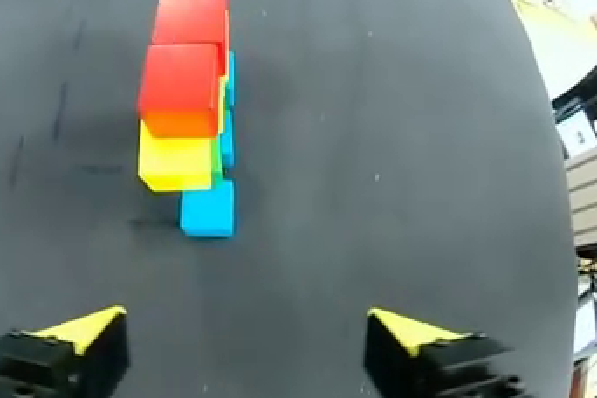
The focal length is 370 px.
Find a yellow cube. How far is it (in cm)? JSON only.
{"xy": [171, 163], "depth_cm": 16.0}
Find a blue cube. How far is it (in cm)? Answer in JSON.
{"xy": [206, 210], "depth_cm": 21.3}
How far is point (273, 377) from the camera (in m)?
0.215
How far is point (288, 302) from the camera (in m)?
0.229
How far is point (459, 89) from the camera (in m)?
0.278
